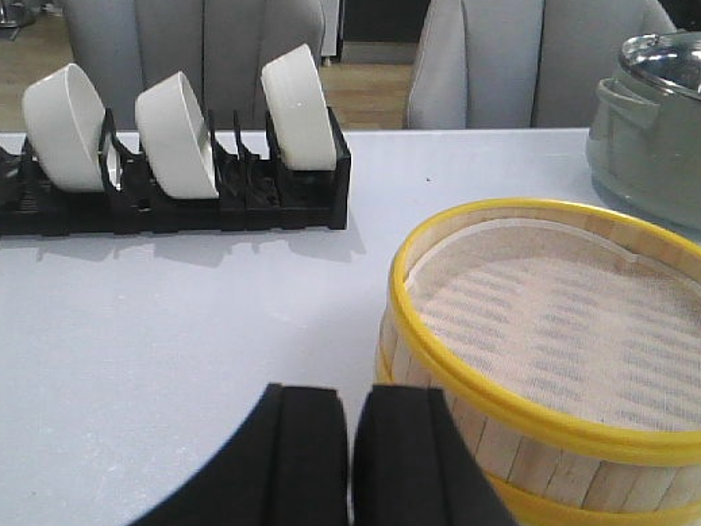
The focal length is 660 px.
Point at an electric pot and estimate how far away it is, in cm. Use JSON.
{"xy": [685, 135], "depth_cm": 64.0}
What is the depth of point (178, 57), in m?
1.360
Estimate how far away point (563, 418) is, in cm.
29.5
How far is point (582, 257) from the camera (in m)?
0.467
